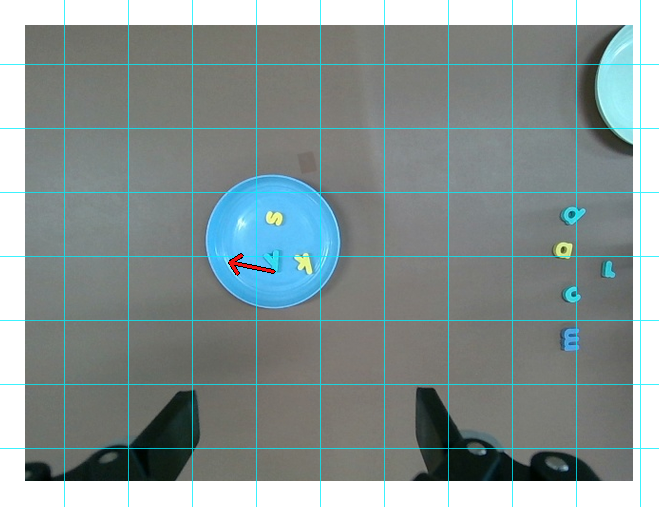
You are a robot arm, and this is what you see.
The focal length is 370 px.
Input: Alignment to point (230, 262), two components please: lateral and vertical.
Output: left: 14.5 cm, up: 1.8 cm
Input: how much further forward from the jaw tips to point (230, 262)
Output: 40.1 cm
